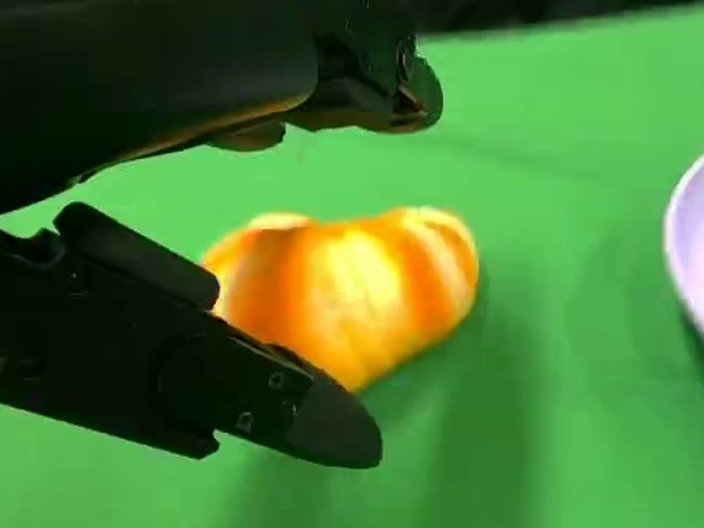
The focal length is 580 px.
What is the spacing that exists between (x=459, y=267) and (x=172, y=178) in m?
0.267

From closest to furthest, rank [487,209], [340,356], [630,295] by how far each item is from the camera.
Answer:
1. [340,356]
2. [630,295]
3. [487,209]

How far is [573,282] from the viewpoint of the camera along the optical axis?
8.38 inches

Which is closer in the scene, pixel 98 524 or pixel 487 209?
pixel 98 524

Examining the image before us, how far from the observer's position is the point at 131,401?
86mm

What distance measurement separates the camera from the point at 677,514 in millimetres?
141

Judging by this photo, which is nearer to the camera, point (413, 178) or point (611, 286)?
point (611, 286)

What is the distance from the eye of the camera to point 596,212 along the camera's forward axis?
24.0 cm

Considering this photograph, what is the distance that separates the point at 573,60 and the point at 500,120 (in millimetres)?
83

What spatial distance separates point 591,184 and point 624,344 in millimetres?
96

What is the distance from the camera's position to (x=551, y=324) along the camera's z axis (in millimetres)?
200

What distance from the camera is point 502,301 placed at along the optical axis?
215 millimetres

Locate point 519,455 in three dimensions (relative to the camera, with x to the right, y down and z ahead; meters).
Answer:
(0.047, 0.054, 0.164)

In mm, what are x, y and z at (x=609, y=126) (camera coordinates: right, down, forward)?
(129, -69, 291)

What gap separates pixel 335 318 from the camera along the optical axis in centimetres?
16.5

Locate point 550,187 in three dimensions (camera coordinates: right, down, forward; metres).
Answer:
(0.090, -0.035, 0.264)

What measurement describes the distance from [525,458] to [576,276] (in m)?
0.080

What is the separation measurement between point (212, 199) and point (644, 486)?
0.277 metres

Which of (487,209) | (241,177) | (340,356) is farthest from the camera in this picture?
(241,177)

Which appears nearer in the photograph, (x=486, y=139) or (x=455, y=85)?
(x=486, y=139)

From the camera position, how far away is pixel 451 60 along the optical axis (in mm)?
428

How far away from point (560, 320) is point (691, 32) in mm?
256

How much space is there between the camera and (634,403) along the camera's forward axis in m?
0.168
